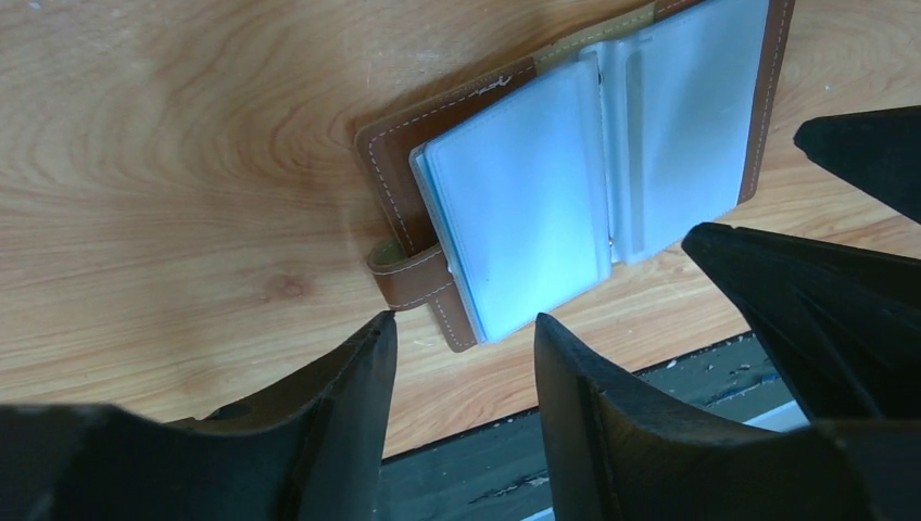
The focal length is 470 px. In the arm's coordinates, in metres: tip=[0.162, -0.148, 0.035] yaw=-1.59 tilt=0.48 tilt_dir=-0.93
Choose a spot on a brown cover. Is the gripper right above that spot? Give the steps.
Brown cover: pixel (407, 263)
Going straight down, the gripper lands at: (445, 289)
Gap right in the image: about -0.012 m
Gap up in the image: about 0.015 m
Image right, in the arm's axes = (cos(yaw), sin(yaw)) = (cos(-1.59), sin(-1.59)) = (-0.019, -1.000)
Image up, in the arm's axes = (-sin(yaw), cos(yaw)) = (1.000, -0.019)
Move = gap right * image right + gap up * image up = -0.012 * (-0.019, -1.000) + 0.015 * (1.000, -0.019) = (0.015, 0.012) m
New position = tip + move = (0.162, -0.148) + (0.015, 0.012) = (0.177, -0.136) m
Distance to move = sqrt(0.015^2 + 0.012^2) = 0.019 m
Lined up (within 0.02 m)? 0.019 < 0.02, so yes
